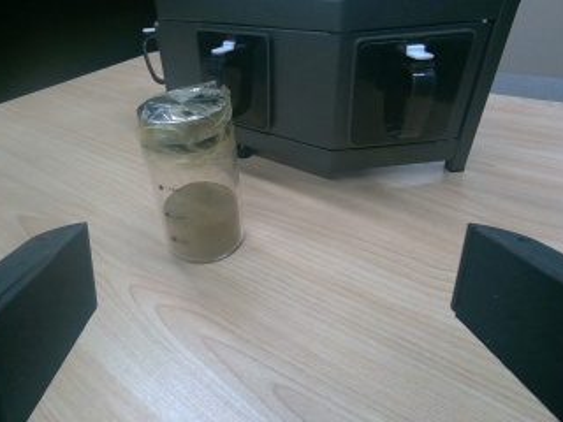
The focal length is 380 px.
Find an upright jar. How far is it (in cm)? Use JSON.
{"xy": [194, 173], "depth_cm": 22.5}
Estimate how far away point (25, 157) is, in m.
0.431
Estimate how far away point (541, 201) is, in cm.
28.2
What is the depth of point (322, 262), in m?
0.252
